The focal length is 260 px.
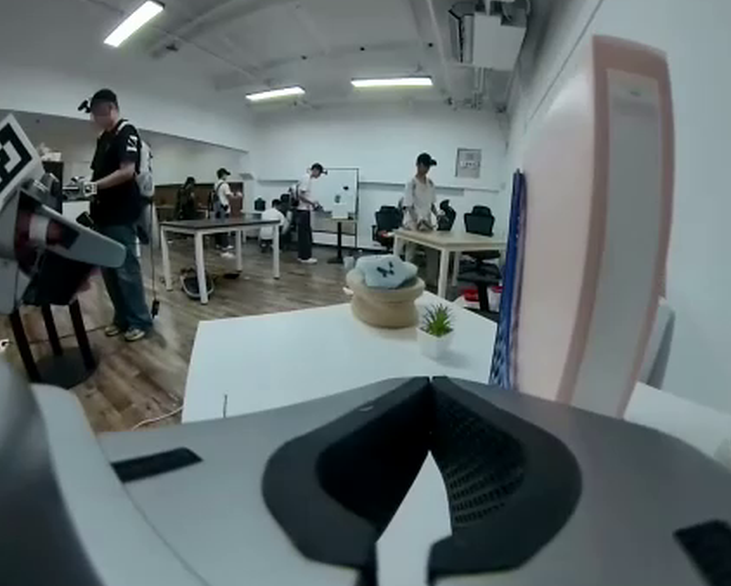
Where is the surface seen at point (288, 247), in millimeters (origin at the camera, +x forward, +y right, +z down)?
(5358, -1583, -896)

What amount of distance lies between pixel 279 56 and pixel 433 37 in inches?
108.82

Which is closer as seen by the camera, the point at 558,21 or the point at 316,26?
the point at 558,21

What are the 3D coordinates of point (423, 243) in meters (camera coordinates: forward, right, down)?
(2.417, 0.543, -0.467)

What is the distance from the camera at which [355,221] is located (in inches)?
211.38

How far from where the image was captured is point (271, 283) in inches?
134.62

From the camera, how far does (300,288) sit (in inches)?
130.39

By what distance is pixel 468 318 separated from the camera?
2.012 ft

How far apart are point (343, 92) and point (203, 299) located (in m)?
4.621

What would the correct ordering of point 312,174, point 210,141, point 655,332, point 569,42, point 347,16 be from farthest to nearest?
point 210,141 > point 312,174 > point 347,16 > point 569,42 > point 655,332

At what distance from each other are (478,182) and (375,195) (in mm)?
2187

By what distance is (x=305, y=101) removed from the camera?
491.4cm

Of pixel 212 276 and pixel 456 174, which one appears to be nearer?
pixel 212 276

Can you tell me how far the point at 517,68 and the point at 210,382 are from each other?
420.7 centimetres

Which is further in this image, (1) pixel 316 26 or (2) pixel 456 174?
(2) pixel 456 174

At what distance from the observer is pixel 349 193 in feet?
17.699

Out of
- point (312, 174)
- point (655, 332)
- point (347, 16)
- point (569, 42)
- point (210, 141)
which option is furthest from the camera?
point (210, 141)

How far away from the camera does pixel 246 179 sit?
20.753 ft

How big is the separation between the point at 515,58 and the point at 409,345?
10.944 feet

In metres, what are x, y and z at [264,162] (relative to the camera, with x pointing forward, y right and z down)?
(6.050, -2.652, -3.118)

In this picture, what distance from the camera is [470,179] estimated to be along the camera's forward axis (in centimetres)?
438.5

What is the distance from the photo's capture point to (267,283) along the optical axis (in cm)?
342.0

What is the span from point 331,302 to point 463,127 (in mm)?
4085
